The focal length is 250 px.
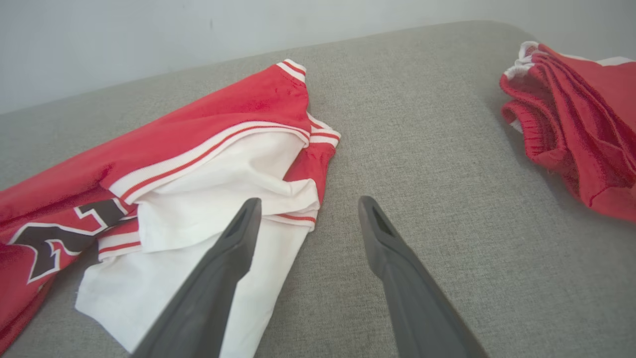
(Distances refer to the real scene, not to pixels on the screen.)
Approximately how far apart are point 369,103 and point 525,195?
15.3cm

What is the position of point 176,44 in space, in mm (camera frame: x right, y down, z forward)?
(-273, -292, 460)

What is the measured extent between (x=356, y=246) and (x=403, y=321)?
0.104 m

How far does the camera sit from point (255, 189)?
17.5cm

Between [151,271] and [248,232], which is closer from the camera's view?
[248,232]

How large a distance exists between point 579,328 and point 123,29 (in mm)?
701

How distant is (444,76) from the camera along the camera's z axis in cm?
25.8

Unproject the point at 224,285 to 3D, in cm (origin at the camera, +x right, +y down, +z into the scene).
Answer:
(-2.9, 2.7, 7.4)

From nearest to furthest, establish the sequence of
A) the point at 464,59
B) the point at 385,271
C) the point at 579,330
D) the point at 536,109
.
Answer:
the point at 385,271 → the point at 579,330 → the point at 536,109 → the point at 464,59

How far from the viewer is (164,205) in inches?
6.72

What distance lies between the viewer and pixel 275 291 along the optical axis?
155 mm

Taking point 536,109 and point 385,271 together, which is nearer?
point 385,271

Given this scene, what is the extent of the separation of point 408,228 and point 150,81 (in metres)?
0.378

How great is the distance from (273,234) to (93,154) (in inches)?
6.09

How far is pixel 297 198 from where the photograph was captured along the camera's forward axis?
17.3 cm

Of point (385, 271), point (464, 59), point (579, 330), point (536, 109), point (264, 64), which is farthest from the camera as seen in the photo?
point (264, 64)

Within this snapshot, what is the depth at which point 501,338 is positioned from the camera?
0.138m

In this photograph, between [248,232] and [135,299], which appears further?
[135,299]

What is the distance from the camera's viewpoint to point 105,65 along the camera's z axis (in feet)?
1.551

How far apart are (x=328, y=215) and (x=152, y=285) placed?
0.128 m

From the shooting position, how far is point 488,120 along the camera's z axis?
0.218 metres

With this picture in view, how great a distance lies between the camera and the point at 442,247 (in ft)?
0.539

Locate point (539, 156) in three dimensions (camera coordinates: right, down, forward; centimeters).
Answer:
(16.0, -2.9, 17.2)
